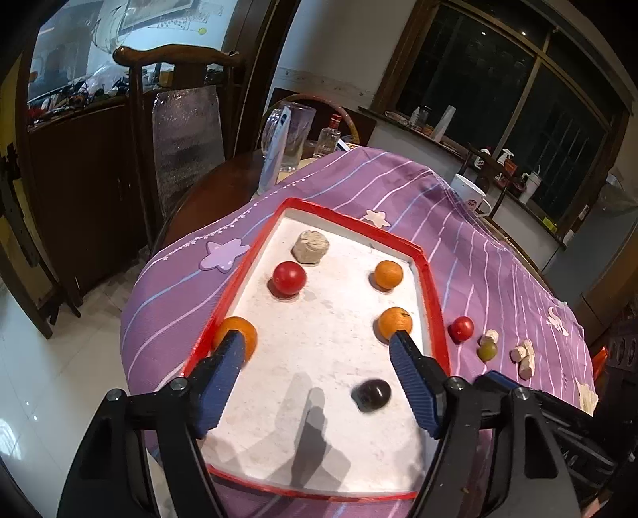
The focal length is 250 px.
Distance, the surface at (235,209) to the surface at (511,369)?
=> 48.5 cm
Who's closer to the camera, the surface at (116,251) or the surface at (235,209)?
=> the surface at (235,209)
Which sits further from the lens, the surface at (339,397) or the surface at (511,369)?
=> the surface at (511,369)
Find the depth of the surface at (323,468).
=> 13.0 cm
Camera distance of the surface at (483,248)?
=> 49.6 cm
